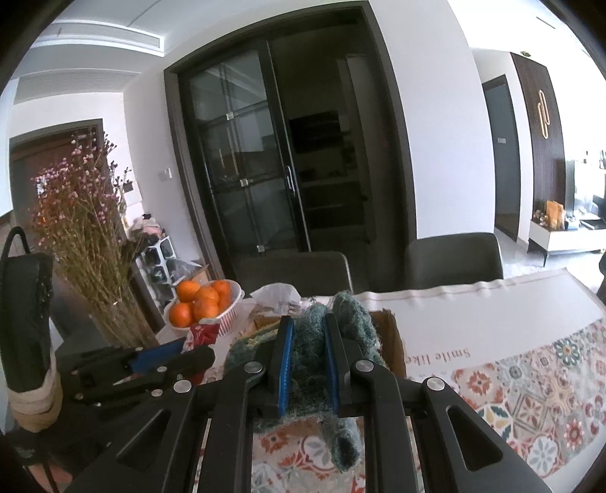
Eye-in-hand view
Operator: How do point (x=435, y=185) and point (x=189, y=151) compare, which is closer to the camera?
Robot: point (x=435, y=185)
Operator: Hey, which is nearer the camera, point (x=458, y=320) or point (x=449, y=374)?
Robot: point (x=449, y=374)
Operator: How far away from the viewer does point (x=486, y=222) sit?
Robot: 1.201 m
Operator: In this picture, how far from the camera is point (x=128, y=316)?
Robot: 0.363 m
